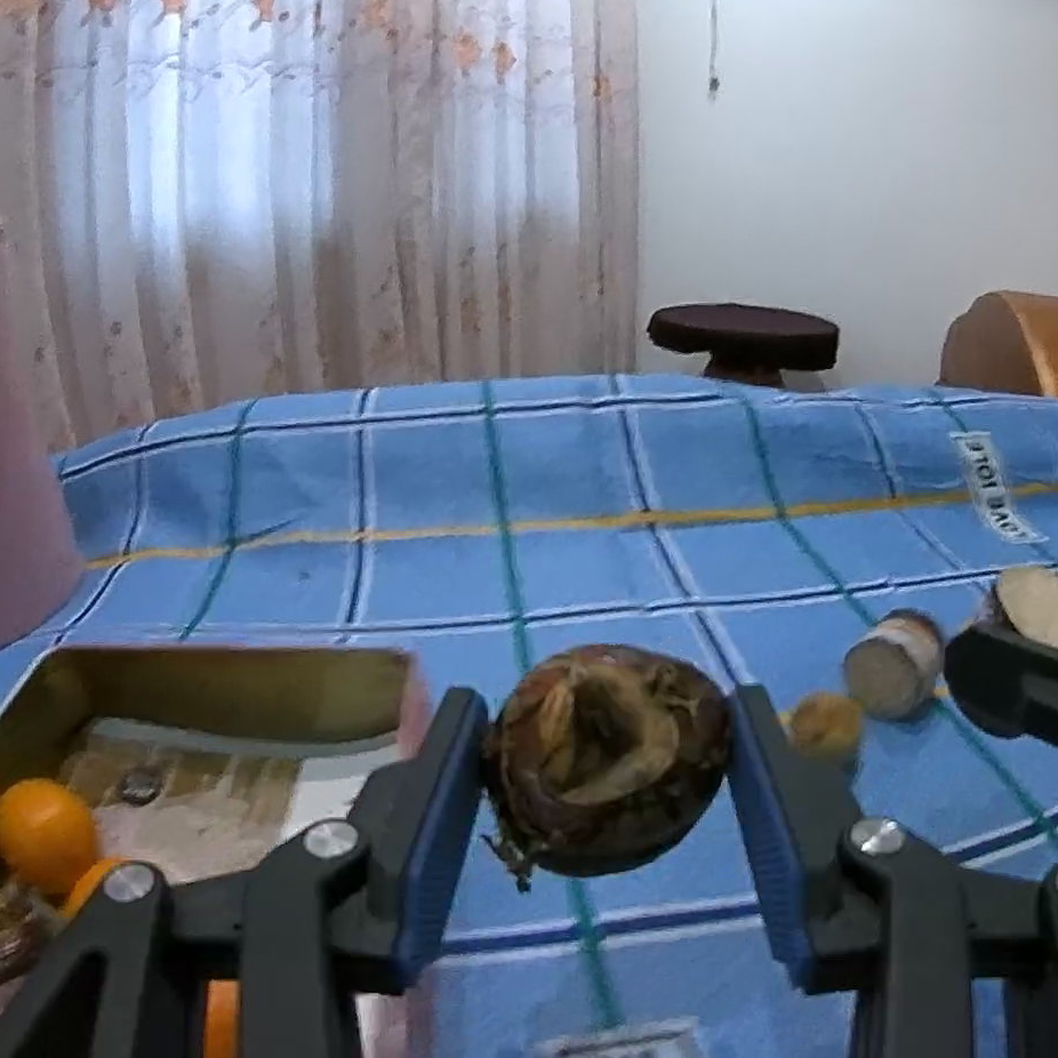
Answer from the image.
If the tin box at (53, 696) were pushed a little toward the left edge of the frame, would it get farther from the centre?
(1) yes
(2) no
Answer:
(1)
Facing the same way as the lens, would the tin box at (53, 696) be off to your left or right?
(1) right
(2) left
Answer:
(2)
